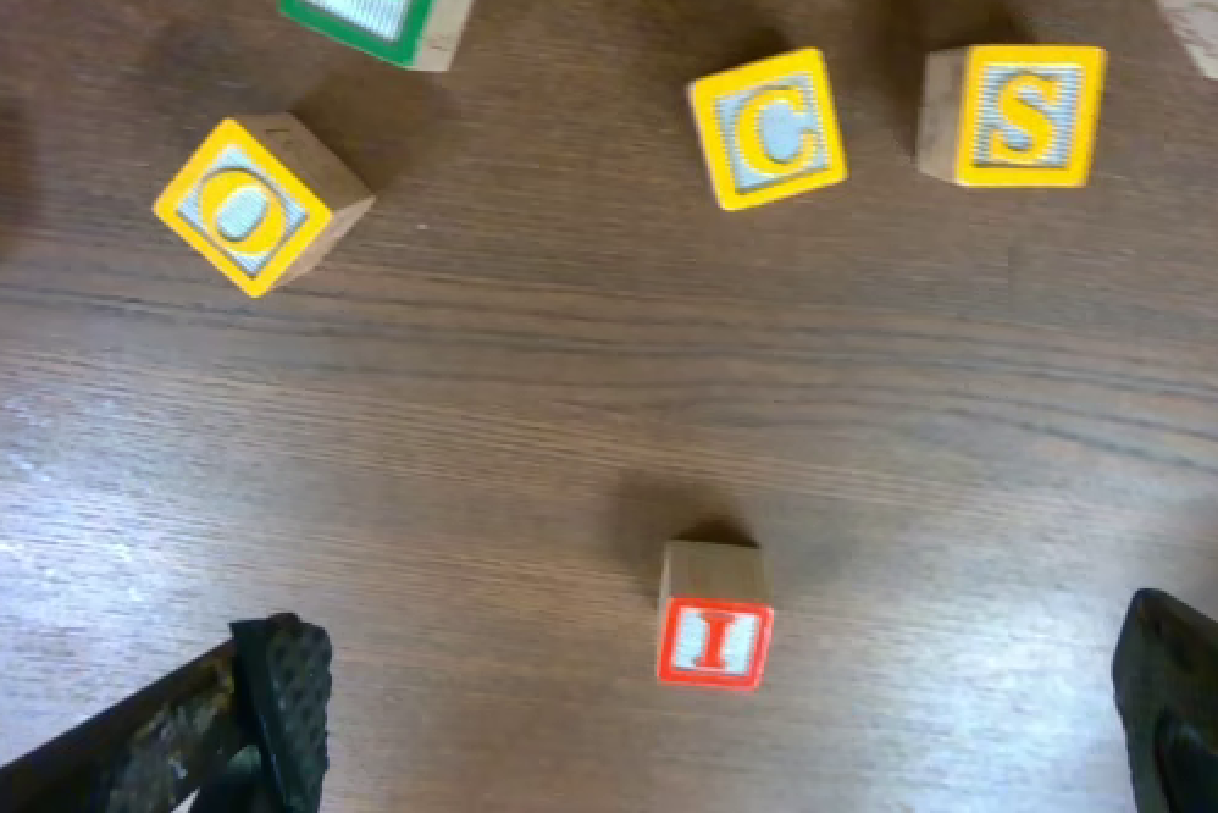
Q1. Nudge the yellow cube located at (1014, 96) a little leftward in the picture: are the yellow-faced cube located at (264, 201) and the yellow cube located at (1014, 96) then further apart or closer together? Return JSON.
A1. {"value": "closer together"}

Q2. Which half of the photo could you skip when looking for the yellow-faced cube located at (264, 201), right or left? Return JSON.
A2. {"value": "right"}

